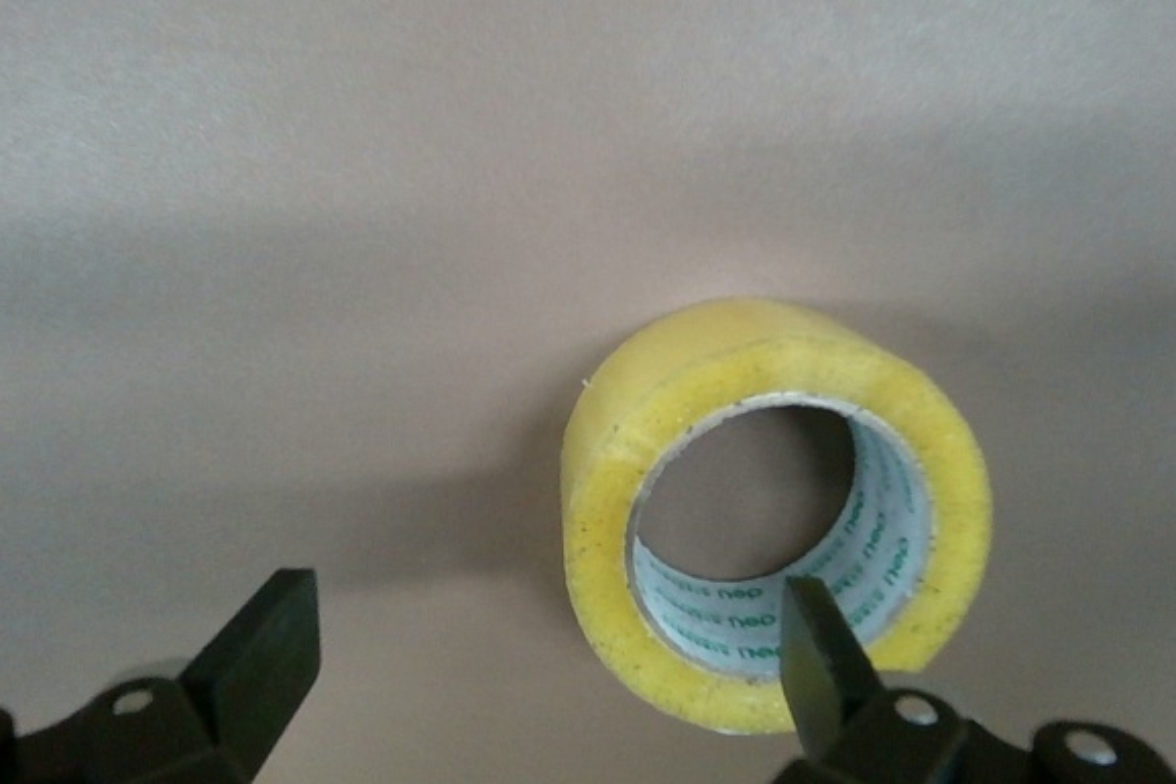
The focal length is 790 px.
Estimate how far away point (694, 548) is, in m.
0.240
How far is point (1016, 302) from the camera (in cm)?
23.8
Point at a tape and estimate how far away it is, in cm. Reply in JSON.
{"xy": [690, 642], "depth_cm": 20.4}
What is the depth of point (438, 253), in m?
0.224
